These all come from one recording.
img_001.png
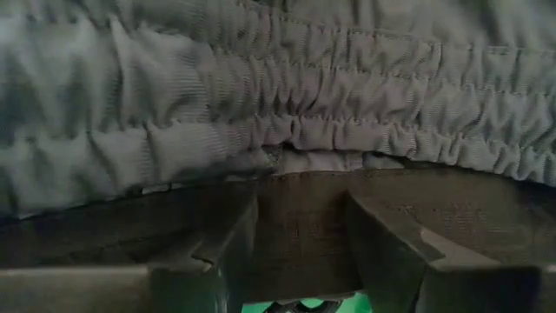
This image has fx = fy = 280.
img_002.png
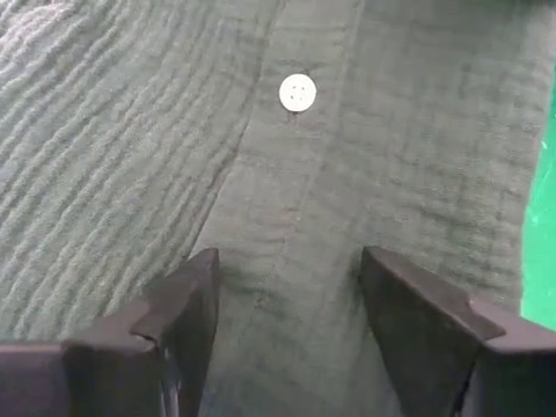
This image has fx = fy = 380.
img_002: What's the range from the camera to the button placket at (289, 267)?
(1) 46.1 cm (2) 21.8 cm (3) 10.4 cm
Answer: 3
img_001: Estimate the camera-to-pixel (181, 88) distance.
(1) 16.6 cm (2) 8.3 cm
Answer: 2
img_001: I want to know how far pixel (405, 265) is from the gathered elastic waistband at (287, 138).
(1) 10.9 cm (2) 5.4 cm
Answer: 2
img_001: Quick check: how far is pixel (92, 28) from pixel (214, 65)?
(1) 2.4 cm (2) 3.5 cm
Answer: 2
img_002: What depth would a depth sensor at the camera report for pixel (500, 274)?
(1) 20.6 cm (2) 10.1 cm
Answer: 2
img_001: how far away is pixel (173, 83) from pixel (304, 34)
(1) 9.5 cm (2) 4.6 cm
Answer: 2
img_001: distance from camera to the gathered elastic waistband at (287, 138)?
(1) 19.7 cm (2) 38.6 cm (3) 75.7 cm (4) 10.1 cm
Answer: 4
